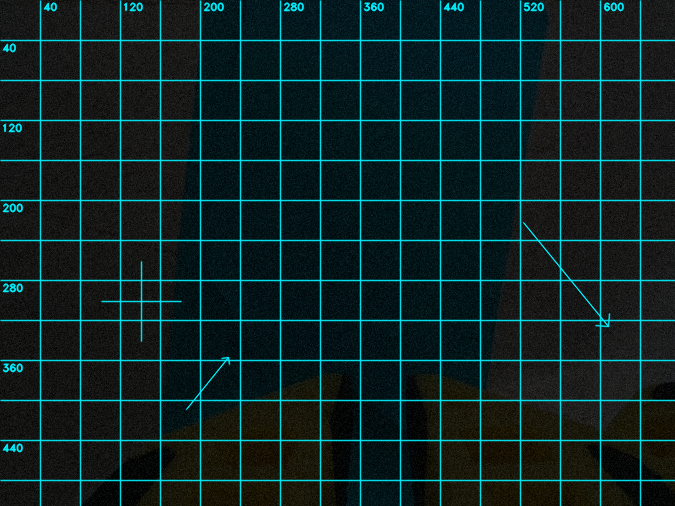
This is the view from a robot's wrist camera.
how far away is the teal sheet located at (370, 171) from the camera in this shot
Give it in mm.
114mm
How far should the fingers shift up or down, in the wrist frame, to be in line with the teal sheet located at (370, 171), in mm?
Up 33mm
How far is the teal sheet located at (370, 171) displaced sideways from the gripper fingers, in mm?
Left 2mm
